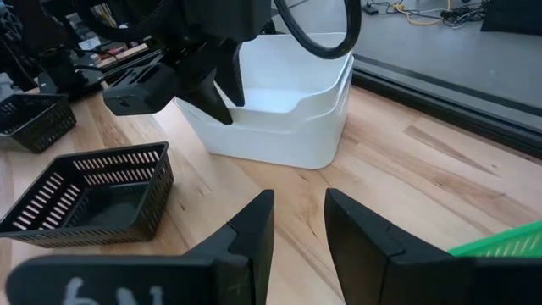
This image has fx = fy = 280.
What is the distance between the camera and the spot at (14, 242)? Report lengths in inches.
12.9

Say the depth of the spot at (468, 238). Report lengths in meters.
0.236

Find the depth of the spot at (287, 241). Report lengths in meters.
0.264

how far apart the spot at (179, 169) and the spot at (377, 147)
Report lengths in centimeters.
25.1

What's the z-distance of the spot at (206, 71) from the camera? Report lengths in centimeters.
23.8

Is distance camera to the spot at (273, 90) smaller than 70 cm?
Yes

